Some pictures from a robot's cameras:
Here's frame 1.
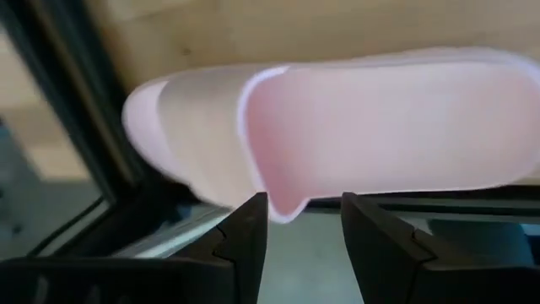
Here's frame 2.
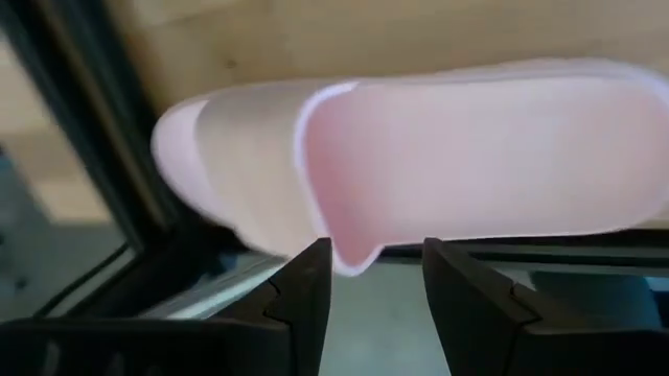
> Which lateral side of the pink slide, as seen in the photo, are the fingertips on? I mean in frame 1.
left
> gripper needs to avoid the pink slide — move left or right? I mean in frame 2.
left
